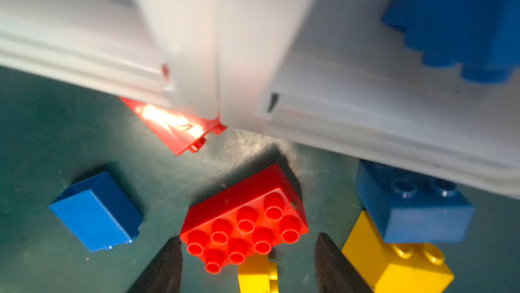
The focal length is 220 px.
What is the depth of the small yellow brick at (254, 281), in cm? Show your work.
Real size ≈ 2.6 cm
Edges: (238, 282), (278, 280)
Apparent size = sqrt((278 - 238)^2 + (282 - 280)^2) = 40 px
Distance = focal length * real size / apparent size = 220 * 2.6 / 40 = 14.3 cm
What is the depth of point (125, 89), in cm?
7.2
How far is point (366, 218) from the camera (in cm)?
12.9
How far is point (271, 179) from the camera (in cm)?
11.4
